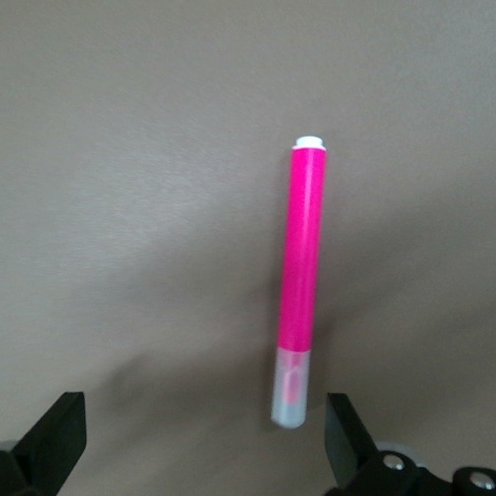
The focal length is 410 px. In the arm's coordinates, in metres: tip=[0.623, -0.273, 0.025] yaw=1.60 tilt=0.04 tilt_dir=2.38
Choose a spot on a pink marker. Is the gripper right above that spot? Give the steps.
Pink marker: at (302, 281)
Where the gripper would land: (208, 376)
Offset right in the picture ≈ 0.042 m
Offset up in the picture ≈ 0.046 m
Picture right, in the arm's axes = (cos(yaw), sin(yaw)) = (cos(1.60), sin(1.60)) = (-0.029, 1.000)
Picture up, in the arm's axes = (-sin(yaw), cos(yaw)) = (-1.000, -0.029)
Move = offset right * picture right + offset up * picture up = 0.042 * (-0.029, 1.000) + 0.046 * (-1.000, -0.029) = (-0.047, 0.041) m
Goal = tip + move = (0.623, -0.273) + (-0.047, 0.041) = (0.576, -0.232) m
Distance to move = sqrt((-0.047)^2 + 0.041^2) = 0.062 m
Lined up (within 0.02 m)? 0.062 >= 0.02, so no
